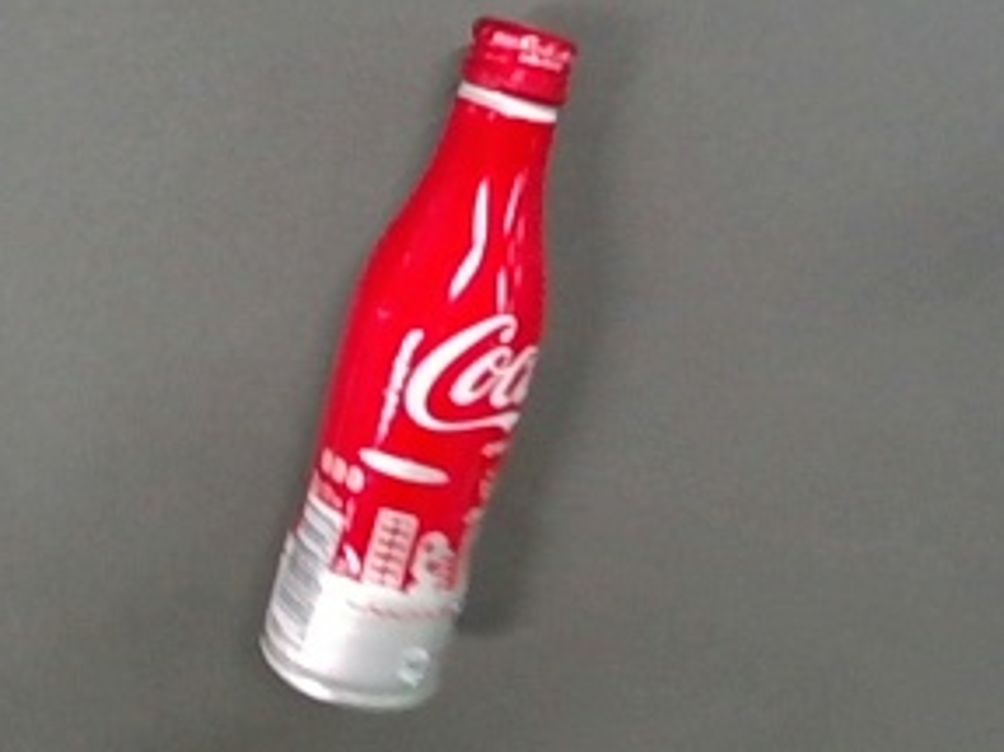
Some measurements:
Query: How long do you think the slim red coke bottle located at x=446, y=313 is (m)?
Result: ~0.181 m
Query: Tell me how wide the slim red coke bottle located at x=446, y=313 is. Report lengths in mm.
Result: ~47 mm
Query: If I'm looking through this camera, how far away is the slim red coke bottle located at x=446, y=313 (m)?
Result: ~0.326 m
